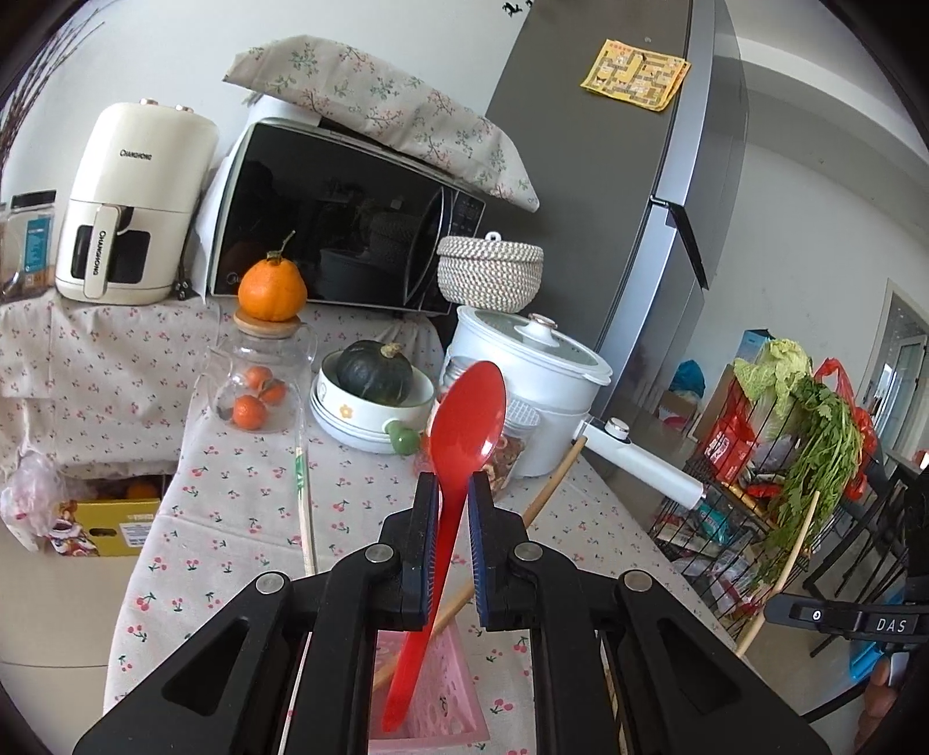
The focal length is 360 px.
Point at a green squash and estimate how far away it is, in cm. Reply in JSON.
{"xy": [372, 370], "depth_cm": 41.8}
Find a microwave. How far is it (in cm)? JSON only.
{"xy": [366, 216], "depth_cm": 49.8}
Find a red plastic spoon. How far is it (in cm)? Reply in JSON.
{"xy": [469, 417], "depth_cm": 12.5}
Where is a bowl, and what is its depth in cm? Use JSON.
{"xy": [359, 412], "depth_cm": 39.0}
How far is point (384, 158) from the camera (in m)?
0.450
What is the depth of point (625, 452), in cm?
43.9
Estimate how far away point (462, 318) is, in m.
0.460
